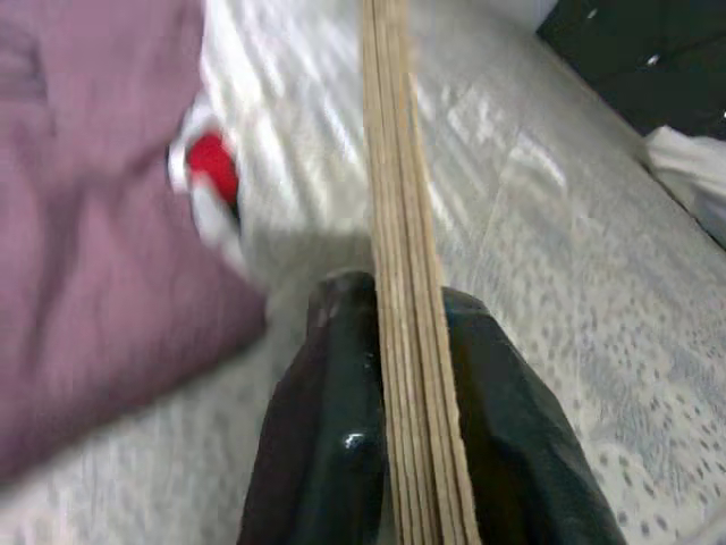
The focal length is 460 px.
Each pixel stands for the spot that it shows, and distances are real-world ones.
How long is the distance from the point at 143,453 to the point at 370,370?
9.3 cm

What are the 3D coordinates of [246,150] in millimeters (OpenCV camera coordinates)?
(-66, -68, 256)

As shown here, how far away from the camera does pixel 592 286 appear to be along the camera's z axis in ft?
1.21

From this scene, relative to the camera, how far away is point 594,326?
12.80 inches

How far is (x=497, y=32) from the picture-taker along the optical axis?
95.7 cm

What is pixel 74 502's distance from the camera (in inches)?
4.42

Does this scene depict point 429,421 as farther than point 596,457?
No

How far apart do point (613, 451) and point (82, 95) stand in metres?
0.31

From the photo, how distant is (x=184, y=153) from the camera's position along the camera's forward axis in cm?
19.9

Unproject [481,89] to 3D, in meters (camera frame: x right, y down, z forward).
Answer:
(0.150, -0.236, 0.587)

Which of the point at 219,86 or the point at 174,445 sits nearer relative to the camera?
the point at 174,445

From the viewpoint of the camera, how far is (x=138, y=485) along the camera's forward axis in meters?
0.12

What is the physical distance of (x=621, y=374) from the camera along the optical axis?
301mm

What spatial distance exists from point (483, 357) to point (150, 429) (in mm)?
103

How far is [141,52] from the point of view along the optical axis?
23.2 centimetres

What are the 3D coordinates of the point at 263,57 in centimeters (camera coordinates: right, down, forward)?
(-7.6, -16.2, 34.5)

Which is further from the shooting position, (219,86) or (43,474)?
(219,86)

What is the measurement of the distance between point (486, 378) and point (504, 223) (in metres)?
0.32

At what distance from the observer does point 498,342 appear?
0.07 metres

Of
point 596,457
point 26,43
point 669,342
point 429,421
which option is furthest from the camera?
point 669,342

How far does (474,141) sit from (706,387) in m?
0.29

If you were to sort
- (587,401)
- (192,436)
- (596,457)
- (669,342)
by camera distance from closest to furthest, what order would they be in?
(192,436) → (596,457) → (587,401) → (669,342)

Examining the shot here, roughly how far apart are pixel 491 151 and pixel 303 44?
20.4cm
